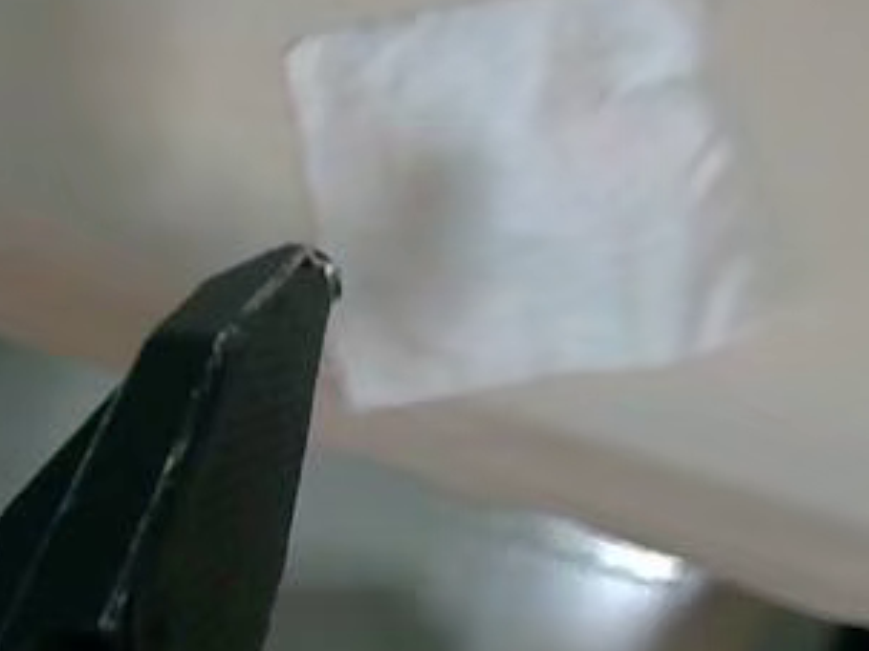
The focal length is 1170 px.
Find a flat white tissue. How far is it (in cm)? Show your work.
Position in the image: (514, 190)
Edges: (325, 231), (731, 154)
Size in pixels = sqrt((731 - 325)^2 + (231 - 154)^2) = 413 px
Real size ≈ 9.8 cm
Depth = focal length * real size / size in pixels = 1170 * 9.8 / 413 = 27.8 cm
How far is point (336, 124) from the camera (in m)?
0.280
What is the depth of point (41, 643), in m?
0.066
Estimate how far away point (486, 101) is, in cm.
28.1
